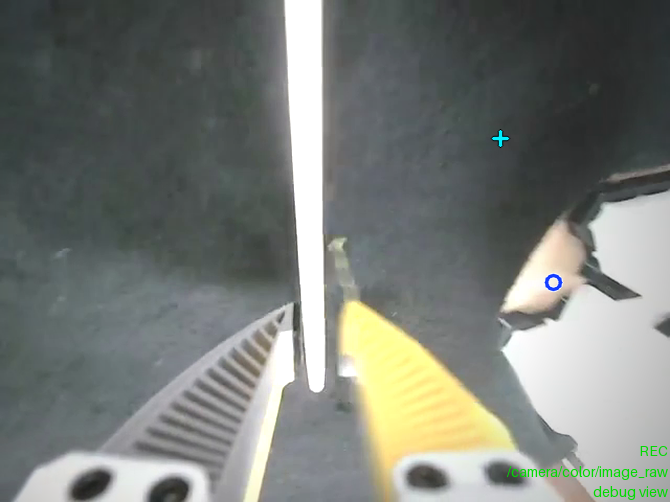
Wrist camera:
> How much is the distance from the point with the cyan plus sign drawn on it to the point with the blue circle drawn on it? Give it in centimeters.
~6.8 centimeters
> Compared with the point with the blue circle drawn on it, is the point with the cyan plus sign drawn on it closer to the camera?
Yes
